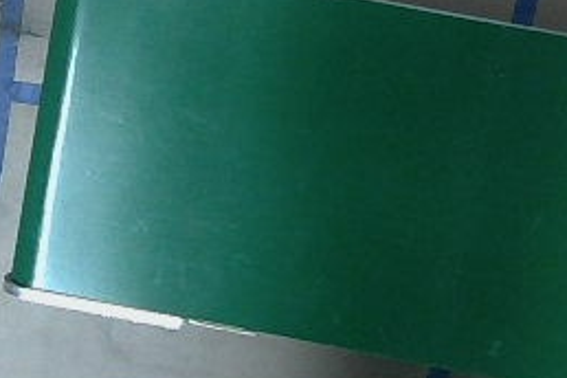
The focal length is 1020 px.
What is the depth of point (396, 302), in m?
0.431
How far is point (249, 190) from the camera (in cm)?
43.0
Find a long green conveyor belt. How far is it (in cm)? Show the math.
Position in the image: (425, 198)
Endpoints: (421, 363), (484, 22)
Apparent size = √((484 − 421)² + (363 − 22)²) = 347 px
Real size ≈ 14.6 cm
Depth = focal length × real size ÷ apparent size = 1020 × 14.6 ÷ 347 = 42.9 cm
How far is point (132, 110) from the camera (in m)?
0.429
